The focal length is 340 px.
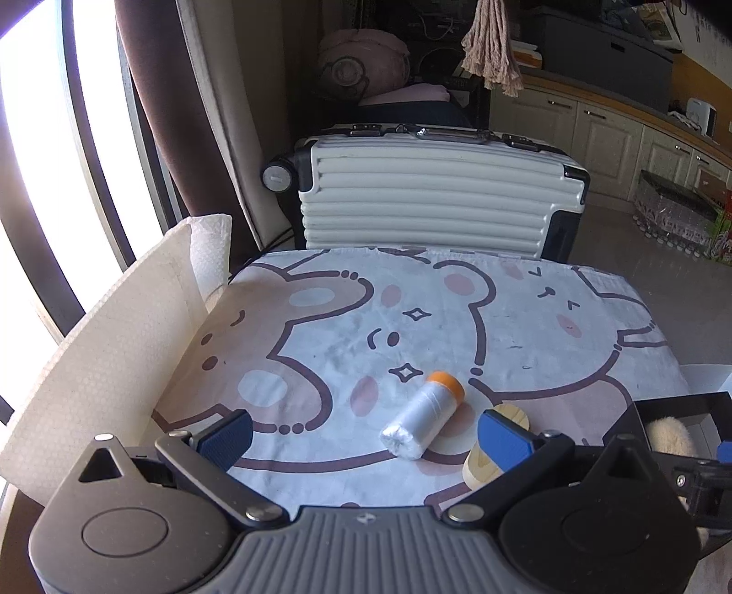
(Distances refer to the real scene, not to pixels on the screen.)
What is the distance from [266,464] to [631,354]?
492mm

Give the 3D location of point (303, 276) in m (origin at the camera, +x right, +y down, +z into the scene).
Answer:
(-0.098, -0.091, 0.528)

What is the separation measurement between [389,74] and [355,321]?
22.66 inches

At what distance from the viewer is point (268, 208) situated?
1.791 ft

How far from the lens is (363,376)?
382 millimetres

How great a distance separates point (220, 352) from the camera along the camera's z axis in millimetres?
425

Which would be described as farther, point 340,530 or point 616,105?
point 616,105

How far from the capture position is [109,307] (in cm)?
29.4

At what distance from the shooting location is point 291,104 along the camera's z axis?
0.655 m

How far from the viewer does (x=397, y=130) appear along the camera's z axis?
20.00 inches

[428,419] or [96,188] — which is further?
[96,188]

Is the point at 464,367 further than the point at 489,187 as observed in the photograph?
No

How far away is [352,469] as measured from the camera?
30.4 centimetres

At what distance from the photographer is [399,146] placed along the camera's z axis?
0.452 m

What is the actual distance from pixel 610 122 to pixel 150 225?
158.6cm

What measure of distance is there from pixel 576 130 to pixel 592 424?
1.281 meters

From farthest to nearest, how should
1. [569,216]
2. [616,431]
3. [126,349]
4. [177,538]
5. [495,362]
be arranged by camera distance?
[569,216]
[495,362]
[126,349]
[616,431]
[177,538]

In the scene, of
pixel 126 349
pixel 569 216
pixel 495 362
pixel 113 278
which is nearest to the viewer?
pixel 126 349

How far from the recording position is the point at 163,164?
45.1cm

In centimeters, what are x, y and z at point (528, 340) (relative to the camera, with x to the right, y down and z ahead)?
(21.2, 0.7, 40.9)

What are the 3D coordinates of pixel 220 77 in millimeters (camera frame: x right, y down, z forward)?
(-197, -350, 335)

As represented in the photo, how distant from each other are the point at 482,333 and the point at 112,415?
456 millimetres

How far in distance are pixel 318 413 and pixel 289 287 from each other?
23.4 centimetres
